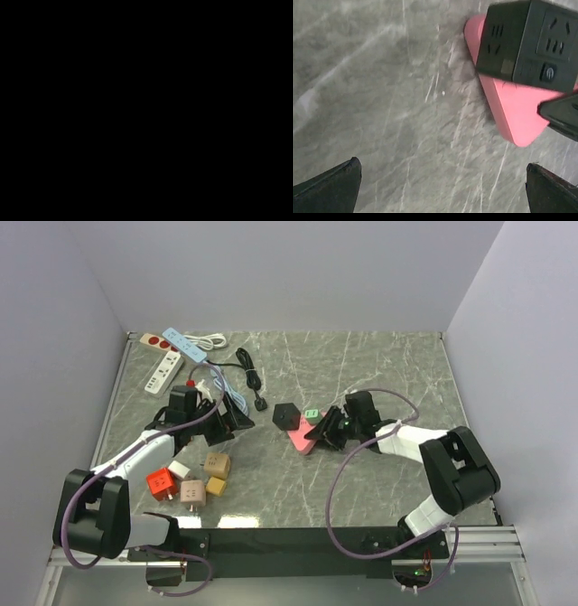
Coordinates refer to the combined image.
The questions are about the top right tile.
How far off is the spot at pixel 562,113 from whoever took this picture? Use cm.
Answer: 28.5 cm.
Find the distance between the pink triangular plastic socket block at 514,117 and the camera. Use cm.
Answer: 27.9 cm.
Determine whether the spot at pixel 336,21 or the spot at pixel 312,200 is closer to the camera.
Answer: The spot at pixel 312,200.
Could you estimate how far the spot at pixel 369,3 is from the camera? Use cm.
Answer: 20.6 cm.
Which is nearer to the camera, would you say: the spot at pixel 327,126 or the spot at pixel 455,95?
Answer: The spot at pixel 327,126.
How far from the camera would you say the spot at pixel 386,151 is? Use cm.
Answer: 23.8 cm.
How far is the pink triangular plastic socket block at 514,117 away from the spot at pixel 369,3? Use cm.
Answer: 16.4 cm.
